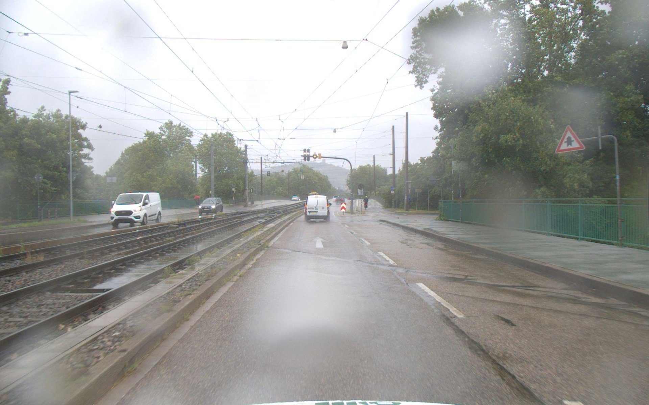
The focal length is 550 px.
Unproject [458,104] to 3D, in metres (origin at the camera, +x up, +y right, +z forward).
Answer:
(6.07, 8.65, 36.53)

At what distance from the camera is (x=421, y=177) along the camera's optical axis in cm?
7303

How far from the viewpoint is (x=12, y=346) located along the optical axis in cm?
565

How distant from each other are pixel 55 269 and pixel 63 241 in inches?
304

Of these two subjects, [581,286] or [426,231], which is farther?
[426,231]

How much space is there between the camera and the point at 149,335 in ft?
18.1

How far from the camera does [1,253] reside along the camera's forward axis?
47.3 feet

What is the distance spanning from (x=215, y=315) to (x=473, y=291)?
4530mm

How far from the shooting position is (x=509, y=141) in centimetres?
2677

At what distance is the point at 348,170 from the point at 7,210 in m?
28.4

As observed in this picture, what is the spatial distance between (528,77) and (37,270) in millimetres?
36226

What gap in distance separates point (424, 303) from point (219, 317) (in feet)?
9.81

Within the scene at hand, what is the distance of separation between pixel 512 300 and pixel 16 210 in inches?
1611

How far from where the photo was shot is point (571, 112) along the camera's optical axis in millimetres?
33356

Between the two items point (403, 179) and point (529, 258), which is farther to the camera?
point (403, 179)

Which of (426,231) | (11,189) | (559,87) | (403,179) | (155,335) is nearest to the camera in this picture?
(155,335)

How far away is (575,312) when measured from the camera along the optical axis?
301 inches

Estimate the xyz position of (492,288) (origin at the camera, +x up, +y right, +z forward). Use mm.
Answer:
(-1506, 2867, 9605)

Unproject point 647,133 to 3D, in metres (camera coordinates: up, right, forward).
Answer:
(4.04, 20.43, 35.09)

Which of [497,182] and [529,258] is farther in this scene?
[497,182]

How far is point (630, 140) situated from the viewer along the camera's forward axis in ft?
116

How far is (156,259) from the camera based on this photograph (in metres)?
15.0

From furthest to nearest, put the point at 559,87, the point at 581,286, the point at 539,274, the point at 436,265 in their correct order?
1. the point at 559,87
2. the point at 436,265
3. the point at 539,274
4. the point at 581,286
